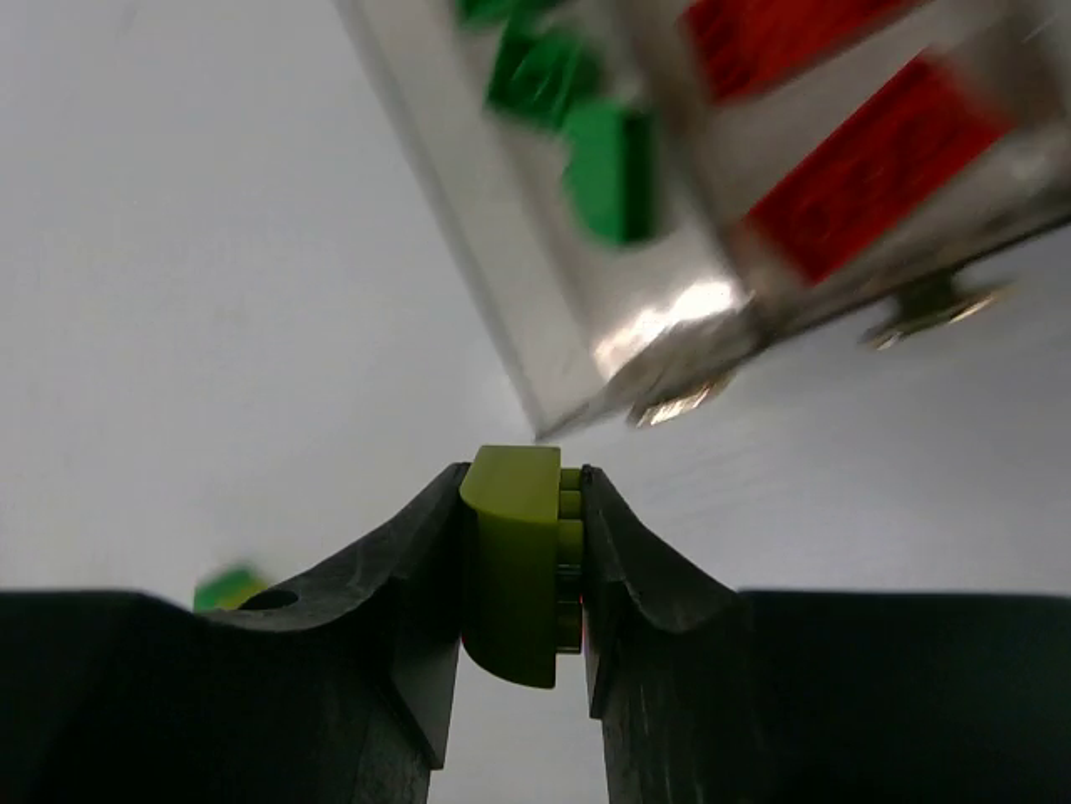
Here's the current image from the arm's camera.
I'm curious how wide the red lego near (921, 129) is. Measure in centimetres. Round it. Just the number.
3

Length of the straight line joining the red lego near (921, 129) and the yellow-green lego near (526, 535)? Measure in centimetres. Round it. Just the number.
16

